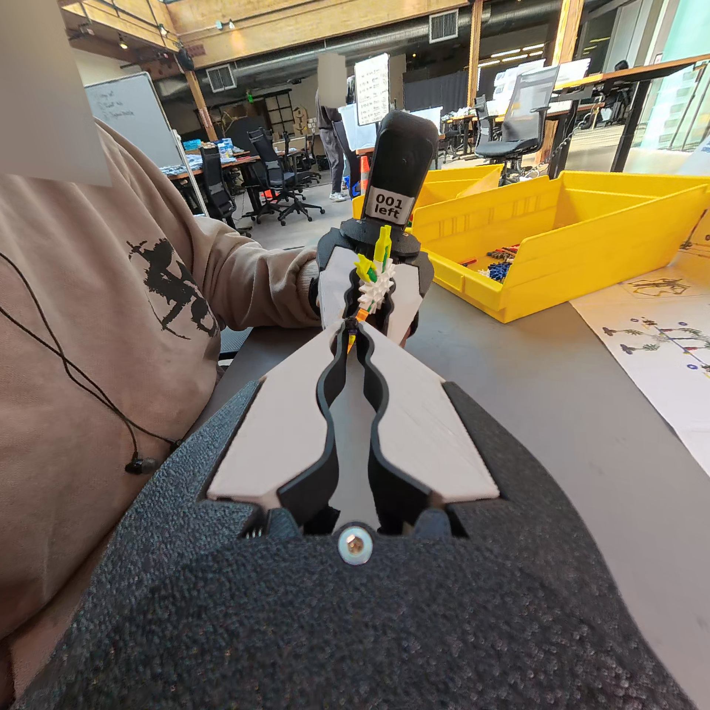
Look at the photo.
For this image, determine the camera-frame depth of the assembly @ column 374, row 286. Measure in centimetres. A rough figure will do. 17 cm
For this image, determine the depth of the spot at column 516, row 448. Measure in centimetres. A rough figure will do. 7 cm
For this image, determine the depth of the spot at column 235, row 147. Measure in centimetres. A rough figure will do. 420 cm
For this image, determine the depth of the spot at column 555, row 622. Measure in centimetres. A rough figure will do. 4 cm
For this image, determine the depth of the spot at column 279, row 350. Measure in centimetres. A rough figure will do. 38 cm
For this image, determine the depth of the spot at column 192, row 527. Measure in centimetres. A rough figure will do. 6 cm
